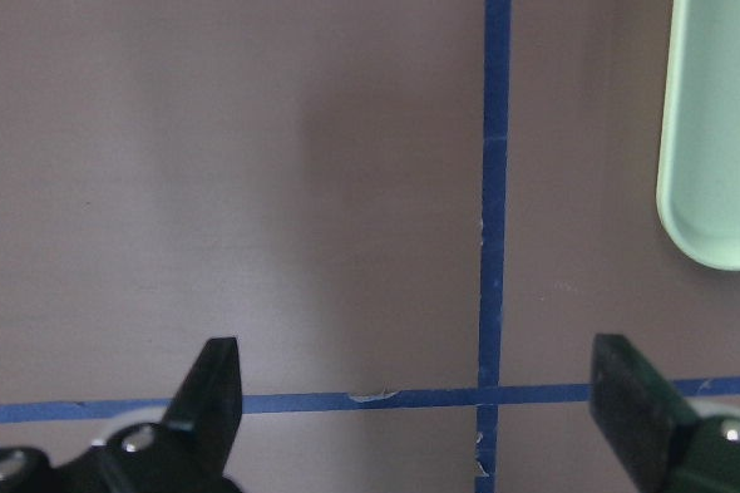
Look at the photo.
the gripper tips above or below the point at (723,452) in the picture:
above
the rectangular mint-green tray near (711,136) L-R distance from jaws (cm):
11.8 to the right
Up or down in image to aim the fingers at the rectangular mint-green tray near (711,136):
up
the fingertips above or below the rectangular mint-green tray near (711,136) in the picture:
below
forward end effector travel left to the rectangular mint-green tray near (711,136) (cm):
8.3
